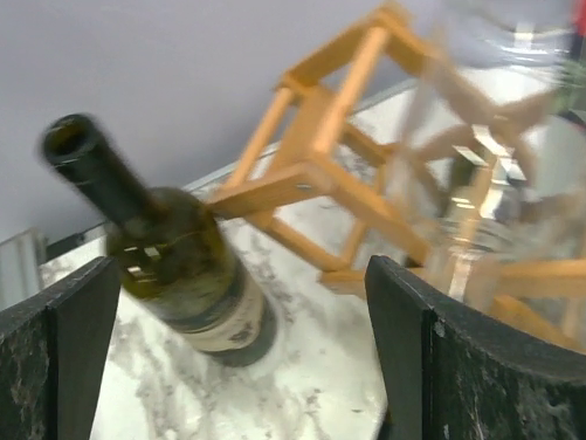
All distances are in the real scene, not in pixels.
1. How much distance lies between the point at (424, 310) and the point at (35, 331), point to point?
Approximately 2.9 inches.
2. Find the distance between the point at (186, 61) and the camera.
Approximately 18.5 inches.
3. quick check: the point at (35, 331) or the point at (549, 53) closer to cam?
The point at (35, 331).
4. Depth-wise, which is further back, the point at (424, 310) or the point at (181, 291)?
The point at (181, 291).
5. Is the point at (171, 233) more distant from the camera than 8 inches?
Yes.
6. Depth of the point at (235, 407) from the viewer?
Approximately 17.2 inches.
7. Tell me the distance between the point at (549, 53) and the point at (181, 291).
Approximately 8.9 inches.
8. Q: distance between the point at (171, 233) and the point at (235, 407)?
Approximately 8.4 inches.
